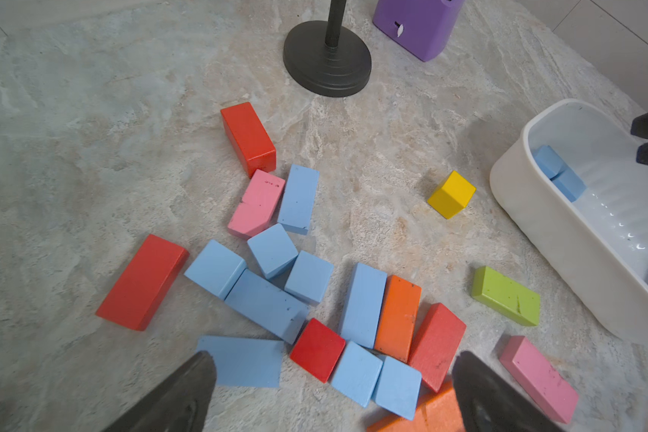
Input: Which of the yellow cube at (450, 197) or the blue brick at (256, 298) would a wiper moving downward from the image's top border reach sooner?
Output: the yellow cube
Input: Which direction, left or right, is a sideways-moving arm going if it passes over the blue brick at (256, 298) before the yellow cube at (450, 197)?
Output: right
Input: In the horizontal range covered by the pink brick at (524, 361) and the red block at (129, 306), is the pink brick at (524, 361) at the right or left end?
Output: right
Input: A person facing the same way as the camera: which side of the red block at (129, 306) is the blue brick at (256, 298) on for them, left or right?
Output: right
Input: If the goal is to get the yellow cube at (450, 197) farther from the photo's vertical midline, should I tap its right or left side?
Output: left
Input: Want the pink brick at (524, 361) farther from the image centre? Push it from which side, left or right?
Output: left
